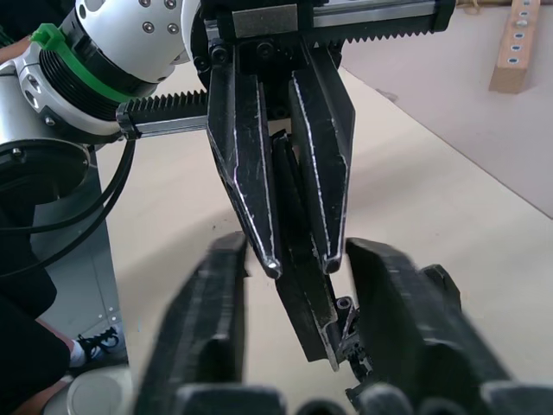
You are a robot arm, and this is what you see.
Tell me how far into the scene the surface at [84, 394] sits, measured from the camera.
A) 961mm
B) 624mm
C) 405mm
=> C) 405mm
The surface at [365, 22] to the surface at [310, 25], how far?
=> 19mm
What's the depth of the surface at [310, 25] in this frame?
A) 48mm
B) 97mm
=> B) 97mm
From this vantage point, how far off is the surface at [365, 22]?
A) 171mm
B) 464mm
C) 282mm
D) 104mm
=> D) 104mm
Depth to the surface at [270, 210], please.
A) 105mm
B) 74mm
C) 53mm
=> B) 74mm
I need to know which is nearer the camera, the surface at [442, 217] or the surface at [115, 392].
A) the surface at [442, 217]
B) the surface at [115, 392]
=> A) the surface at [442, 217]
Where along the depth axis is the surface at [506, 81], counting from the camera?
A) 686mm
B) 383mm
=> B) 383mm
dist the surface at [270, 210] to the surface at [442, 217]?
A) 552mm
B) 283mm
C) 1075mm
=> B) 283mm
